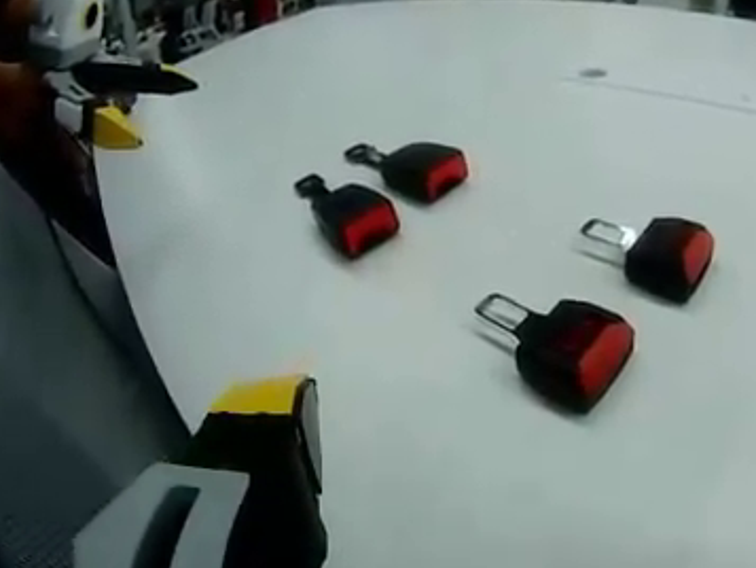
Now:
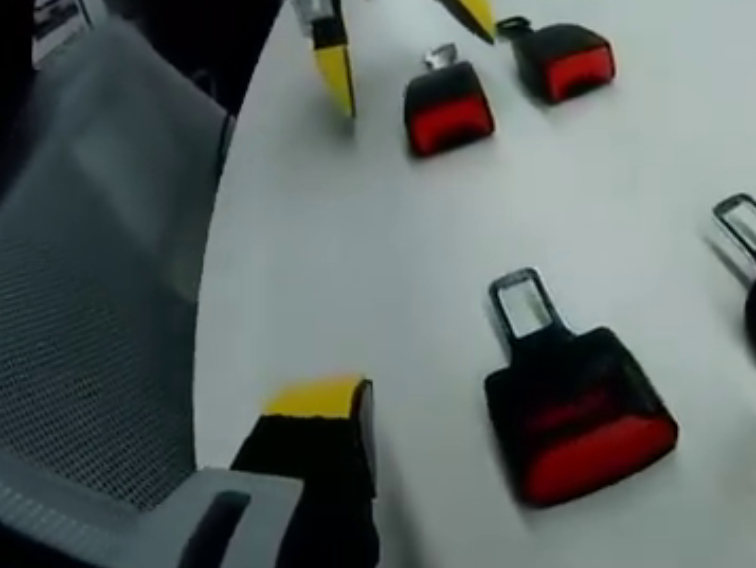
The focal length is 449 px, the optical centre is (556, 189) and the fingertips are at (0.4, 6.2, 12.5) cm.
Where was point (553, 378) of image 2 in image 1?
[554, 330]
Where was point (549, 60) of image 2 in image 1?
[424, 169]
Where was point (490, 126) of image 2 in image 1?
[396, 224]
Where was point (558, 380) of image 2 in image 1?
[557, 330]
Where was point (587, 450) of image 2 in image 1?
[597, 353]
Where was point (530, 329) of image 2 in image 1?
[519, 320]
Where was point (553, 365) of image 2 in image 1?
[551, 323]
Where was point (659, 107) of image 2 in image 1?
[506, 191]
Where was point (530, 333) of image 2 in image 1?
[517, 327]
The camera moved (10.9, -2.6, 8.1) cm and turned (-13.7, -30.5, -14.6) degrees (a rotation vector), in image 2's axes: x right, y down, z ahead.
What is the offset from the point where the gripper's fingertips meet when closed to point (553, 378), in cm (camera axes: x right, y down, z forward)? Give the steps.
Match in image 1: (554, 330)
Lens distortion: small
With the camera's turn undone = (554, 330) rotated by (13.7, 30.5, 14.6) degrees = (782, 255)
Parallax in x = 782 − 553 = 229 px
Pixels from centre = 782 − 556 = 226 px
Depth = (focal length × move right − pixels from centre × move ahead) ÷ parallax = (449 × 10.9 − 226 × 8.1) ÷ 229 = (4894.1 − 1830.6) ÷ 229 = 3063.5 ÷ 229 = 13.4 cm
Right of the camera ≈ -0.1 cm
Down from the camera ≈ 6.0 cm
Offset = (right, down, depth) − fingertips = (-0.1, 6.0, 13.4) − (0.4, 6.2, 12.5) = (-0.5, -0.2, 0.9) cm
Between the fingers? maybe
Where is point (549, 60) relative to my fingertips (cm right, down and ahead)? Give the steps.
Match in image 1: (424, 169)
Lens distortion: small
With the camera's turn undone = (424, 169) rotated by (13.7, 30.5, 14.6) degrees = (692, 54)
Parallax in x = 692 − 549 = 143 px
Pixels from centre = 692 − 556 = 136 px
Depth = (focal length × move right − pixels from centre × move ahead) ÷ parallax = (449 × 10.9 − 136 × 8.1) ÷ 143 = (4894.1 − 1101.6) ÷ 143 = 3792.5 ÷ 143 = 26.5 cm
Right of the camera ≈ -0.4 cm
Down from the camera ≈ -7.9 cm
Offset = (right, down, depth) − fingertips = (-0.4, -7.9, 26.5) − (0.4, 6.2, 12.5) = (-0.8, -14.1, 14.0) cm
Between the fingers? no
